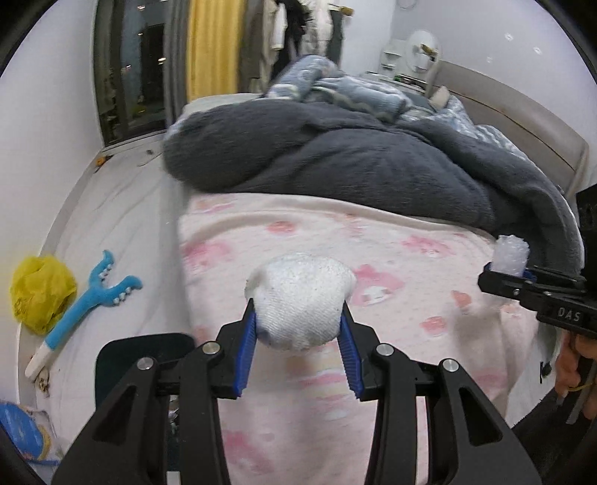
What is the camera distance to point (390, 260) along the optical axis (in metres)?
0.231

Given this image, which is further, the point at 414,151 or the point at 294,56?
the point at 294,56

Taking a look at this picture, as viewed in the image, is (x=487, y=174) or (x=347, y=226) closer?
(x=347, y=226)

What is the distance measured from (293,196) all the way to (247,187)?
0.059m

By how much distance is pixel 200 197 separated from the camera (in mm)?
286

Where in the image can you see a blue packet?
(22, 433)

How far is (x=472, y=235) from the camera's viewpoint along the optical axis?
0.299 metres

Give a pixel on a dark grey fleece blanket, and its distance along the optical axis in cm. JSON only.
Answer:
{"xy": [336, 157], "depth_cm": 27.7}

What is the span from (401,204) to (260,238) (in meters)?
0.195

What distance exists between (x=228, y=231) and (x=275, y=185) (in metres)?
0.082

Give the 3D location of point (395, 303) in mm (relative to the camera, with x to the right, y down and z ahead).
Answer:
(88, 49, 188)

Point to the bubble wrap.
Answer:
[511, 254]

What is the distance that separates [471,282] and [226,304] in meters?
0.274

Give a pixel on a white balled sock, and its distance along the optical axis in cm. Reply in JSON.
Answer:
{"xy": [300, 302], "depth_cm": 10.0}

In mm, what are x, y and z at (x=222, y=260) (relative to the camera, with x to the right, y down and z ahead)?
(-73, 12, 217)

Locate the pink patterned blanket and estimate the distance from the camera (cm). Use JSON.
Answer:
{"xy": [392, 269], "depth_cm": 22.1}

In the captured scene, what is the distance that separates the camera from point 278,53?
1244mm

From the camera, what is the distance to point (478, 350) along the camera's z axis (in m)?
0.152

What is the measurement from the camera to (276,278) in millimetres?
109

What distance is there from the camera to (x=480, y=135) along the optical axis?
0.948 metres

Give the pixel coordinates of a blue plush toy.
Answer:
[90, 302]

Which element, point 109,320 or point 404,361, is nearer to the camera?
point 404,361

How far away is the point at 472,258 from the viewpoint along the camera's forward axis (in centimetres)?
25.0
